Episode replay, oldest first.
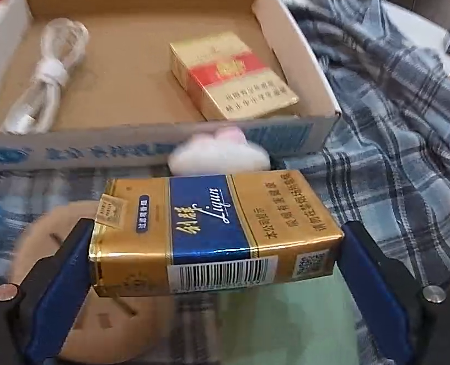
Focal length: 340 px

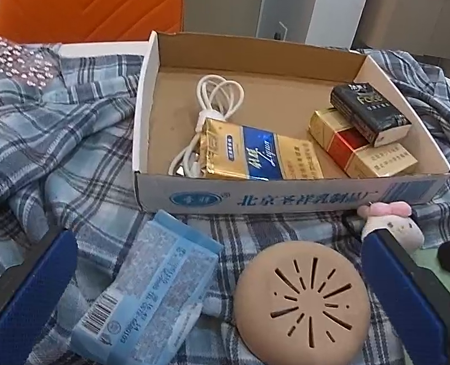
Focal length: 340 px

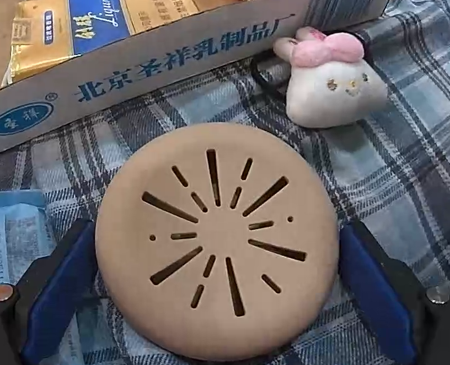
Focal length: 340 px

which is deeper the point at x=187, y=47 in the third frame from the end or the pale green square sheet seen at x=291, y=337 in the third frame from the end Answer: point at x=187, y=47 in the third frame from the end
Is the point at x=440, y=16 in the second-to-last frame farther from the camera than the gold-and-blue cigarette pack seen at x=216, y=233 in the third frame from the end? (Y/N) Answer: Y.
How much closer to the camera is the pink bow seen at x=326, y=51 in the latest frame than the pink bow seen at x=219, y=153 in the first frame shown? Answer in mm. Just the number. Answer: 41
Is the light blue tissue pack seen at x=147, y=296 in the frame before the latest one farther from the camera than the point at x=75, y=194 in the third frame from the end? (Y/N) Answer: N.
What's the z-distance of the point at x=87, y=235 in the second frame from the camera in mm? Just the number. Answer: 180
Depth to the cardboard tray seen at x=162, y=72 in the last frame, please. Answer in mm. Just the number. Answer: 136
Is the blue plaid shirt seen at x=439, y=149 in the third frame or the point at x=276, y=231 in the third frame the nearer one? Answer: point at x=276, y=231 in the third frame
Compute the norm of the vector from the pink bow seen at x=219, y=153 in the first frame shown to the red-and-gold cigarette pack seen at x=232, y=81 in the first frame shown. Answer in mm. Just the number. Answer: 80
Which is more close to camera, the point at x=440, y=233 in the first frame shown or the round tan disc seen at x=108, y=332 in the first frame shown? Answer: round tan disc seen at x=108, y=332 in the first frame shown
